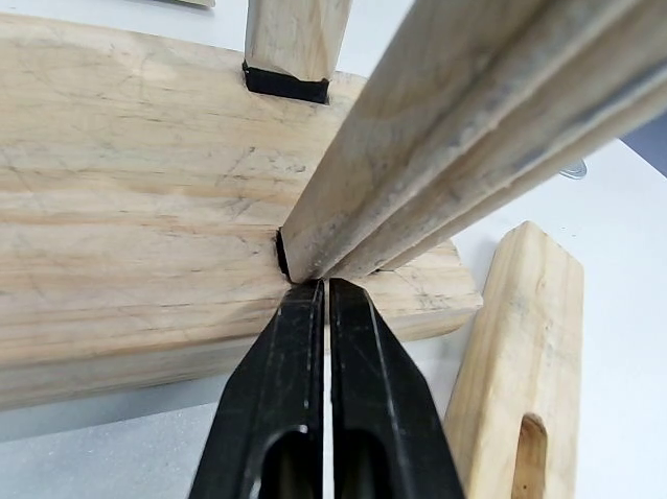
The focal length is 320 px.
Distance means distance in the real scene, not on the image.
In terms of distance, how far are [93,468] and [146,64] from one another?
150 mm

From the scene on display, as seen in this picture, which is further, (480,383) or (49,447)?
(480,383)

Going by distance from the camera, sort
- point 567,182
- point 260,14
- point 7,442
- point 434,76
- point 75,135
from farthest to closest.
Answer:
point 567,182, point 260,14, point 75,135, point 7,442, point 434,76

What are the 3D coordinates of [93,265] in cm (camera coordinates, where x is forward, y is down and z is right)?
(8.4, 0.4, -6.4)

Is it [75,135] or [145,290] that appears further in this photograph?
[75,135]

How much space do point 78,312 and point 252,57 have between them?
12.7cm

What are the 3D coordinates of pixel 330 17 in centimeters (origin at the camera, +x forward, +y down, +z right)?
(14.2, -9.8, -0.1)

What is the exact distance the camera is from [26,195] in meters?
0.089

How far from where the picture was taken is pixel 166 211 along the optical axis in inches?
3.95

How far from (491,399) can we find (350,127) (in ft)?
0.332

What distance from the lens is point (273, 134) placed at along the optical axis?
0.139 meters

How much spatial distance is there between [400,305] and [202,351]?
0.066 metres

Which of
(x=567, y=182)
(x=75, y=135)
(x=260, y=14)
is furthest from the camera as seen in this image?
(x=567, y=182)

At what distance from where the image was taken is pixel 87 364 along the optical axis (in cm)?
7.5

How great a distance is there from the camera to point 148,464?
3.30 inches

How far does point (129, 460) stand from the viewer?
8.3 cm

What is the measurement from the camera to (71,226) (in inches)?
3.48

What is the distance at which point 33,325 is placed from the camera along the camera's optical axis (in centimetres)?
7.2

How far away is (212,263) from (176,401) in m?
0.044

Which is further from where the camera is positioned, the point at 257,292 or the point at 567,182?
the point at 567,182

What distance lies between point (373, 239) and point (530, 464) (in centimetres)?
9.6

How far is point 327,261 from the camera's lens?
3.42 inches

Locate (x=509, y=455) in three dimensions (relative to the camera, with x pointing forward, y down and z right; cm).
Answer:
(9.9, 6.7, 5.7)
